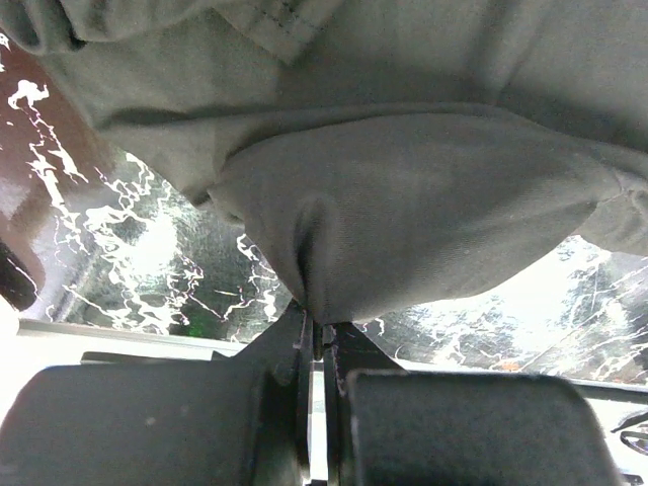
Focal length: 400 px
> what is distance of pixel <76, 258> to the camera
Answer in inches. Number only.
10.6
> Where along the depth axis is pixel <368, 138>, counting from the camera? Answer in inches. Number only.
7.0
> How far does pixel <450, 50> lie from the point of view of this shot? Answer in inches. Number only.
6.4
